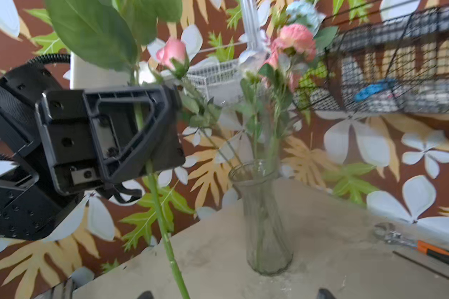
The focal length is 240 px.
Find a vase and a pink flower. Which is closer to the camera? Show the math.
Vase: pixel (251, 176), depth ≈ 47.4 cm
Pink flower: pixel (173, 52), depth ≈ 41.9 cm
Depths: 41.9 < 47.4
Answer: pink flower
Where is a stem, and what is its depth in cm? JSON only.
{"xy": [149, 173], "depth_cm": 18.0}
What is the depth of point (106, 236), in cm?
68.3
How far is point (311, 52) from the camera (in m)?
0.41
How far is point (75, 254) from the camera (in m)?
0.65
